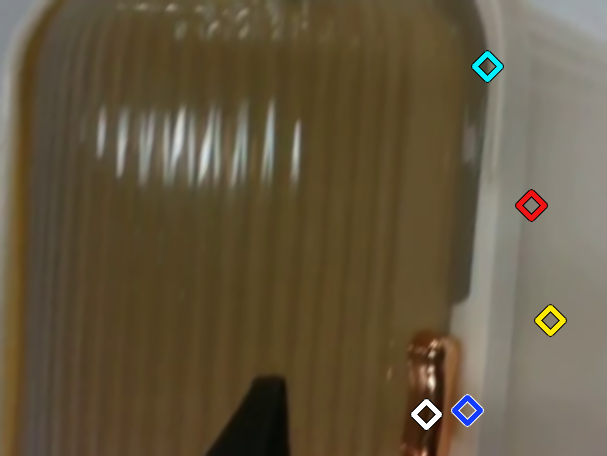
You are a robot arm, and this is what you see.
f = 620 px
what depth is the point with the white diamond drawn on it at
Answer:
about 22.1 centimeters
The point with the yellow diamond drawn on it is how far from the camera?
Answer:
about 29.5 centimeters
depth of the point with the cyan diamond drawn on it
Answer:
about 25.5 centimeters
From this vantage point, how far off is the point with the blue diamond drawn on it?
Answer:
about 22.7 centimeters
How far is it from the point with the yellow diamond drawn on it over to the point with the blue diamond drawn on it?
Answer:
about 9.2 centimeters
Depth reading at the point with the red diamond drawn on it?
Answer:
about 28.5 centimeters
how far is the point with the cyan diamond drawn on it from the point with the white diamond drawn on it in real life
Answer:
about 13.9 centimeters
